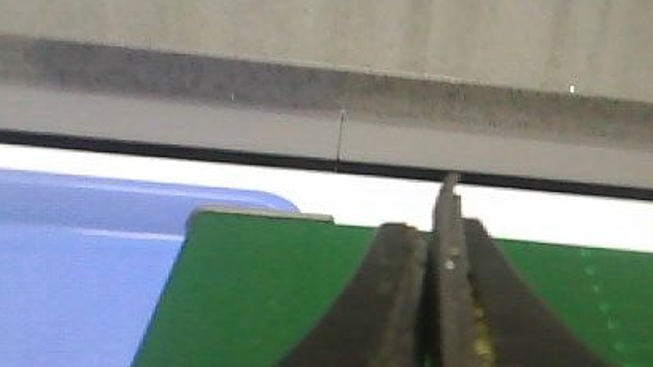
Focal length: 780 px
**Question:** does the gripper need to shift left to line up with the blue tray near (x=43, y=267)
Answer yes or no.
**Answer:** yes

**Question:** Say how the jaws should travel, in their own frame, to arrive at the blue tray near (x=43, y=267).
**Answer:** left: 8.7 inches, down: 7.4 inches, forward: 12.1 inches

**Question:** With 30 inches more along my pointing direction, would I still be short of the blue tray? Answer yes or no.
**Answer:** no

